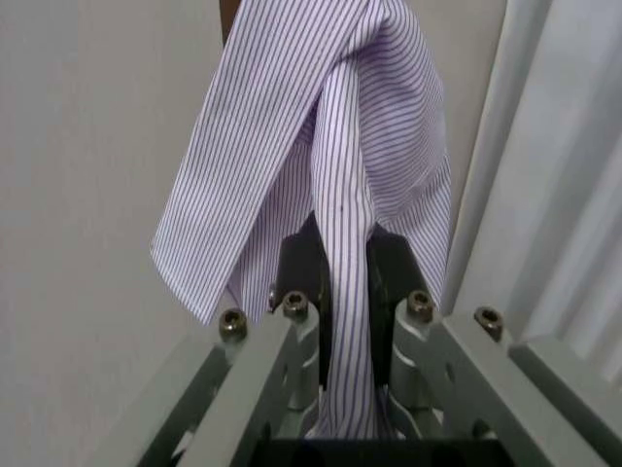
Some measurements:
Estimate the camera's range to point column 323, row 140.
Roughly 12.5cm.

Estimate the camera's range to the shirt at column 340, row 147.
Roughly 12.3cm.

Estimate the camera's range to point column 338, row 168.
Roughly 12.2cm.

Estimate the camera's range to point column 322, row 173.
Roughly 12.4cm.

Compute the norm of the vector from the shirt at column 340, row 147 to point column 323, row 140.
Roughly 0.8cm.

